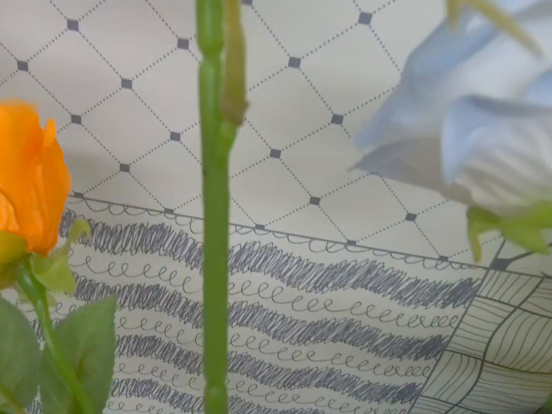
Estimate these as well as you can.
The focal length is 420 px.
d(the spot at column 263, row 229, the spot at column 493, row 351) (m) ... 0.22
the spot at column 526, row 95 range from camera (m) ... 0.09
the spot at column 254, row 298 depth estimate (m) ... 0.35
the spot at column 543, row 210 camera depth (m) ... 0.10
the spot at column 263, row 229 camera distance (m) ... 0.32
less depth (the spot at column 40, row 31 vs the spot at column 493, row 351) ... spot at column 40, row 31
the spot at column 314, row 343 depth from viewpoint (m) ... 0.37
